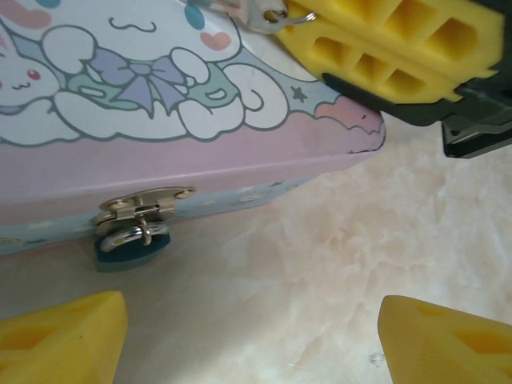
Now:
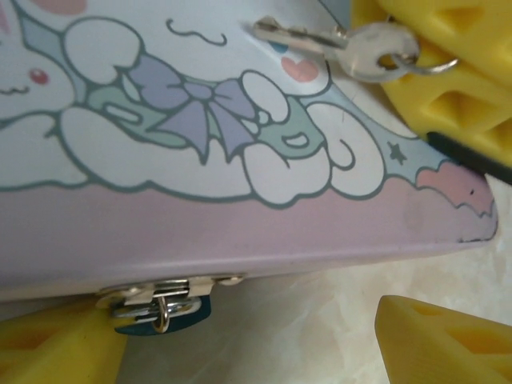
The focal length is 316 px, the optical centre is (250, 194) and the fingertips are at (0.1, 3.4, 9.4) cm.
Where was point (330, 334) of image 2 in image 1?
[273, 247]
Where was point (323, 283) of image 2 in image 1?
[270, 208]
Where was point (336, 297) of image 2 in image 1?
[281, 219]
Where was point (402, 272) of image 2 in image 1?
[343, 205]
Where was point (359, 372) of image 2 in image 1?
[298, 277]
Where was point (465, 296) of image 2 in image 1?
[402, 229]
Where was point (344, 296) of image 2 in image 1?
[288, 219]
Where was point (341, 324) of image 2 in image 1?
[284, 240]
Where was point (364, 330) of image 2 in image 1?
[304, 247]
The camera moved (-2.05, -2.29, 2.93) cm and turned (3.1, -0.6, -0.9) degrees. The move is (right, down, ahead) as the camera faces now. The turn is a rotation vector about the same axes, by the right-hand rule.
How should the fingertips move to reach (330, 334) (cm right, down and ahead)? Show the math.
In image 1: (273, 247)
Lens distortion: small
Without the rotation = (273, 247) rotated by (-3.1, 0.6, 0.9) degrees = (276, 265)
Shift in y = 265 - 334 = -69 px
Pixels from centre = 265 - 194 = 71 px
Depth = (focal length · move down - pixels from centre · move ahead) / shift = (316 · (-2.29) - 71 · 2.93) / (-69) = (-723.64 - 208.03) / (-69) = -931.67 / (-69) = 13.5 cm
Right of the camera = (x - centre x) · depth / focal length = (330 - 250) · 13.5 / 316 = 3.4 cm
Down from the camera = (y - centre y) · depth / focal length = (334 - 194) · 13.5 / 316 = 6.0 cm
From the fingertips = (right, down, depth) - fingertips = (3.4, 6.0, 13.5) - (0.1, 3.4, 9.4) = (3.3, 2.6, 4.1) cm
Is that point where the fingertips would close? no
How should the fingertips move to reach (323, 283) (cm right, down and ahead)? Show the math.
In image 1: (270, 208)
Lens distortion: small
Without the rotation = (270, 208) rotated by (-3.1, 0.6, 0.9) degrees = (273, 226)
Shift in y = 226 - 283 = -57 px
Pixels from centre = 226 - 194 = 32 px
Depth = (focal length · move down - pixels from centre · move ahead) / shift = (316 · (-2.29) - 32 · 2.93) / (-57) = (-723.64 - 93.76) / (-57) = -817.4 / (-57) = 14.3 cm
Right of the camera = (x - centre x) · depth / focal length = (323 - 250) · 14.3 / 316 = 3.3 cm
Down from the camera = (y - centre y) · depth / focal length = (283 - 194) · 14.3 / 316 = 4.0 cm
From the fingertips = (right, down, depth) - fingertips = (3.3, 4.0, 14.3) - (0.1, 3.4, 9.4) = (3.2, 0.6, 4.9) cm
Is that point where the fingertips would close? no
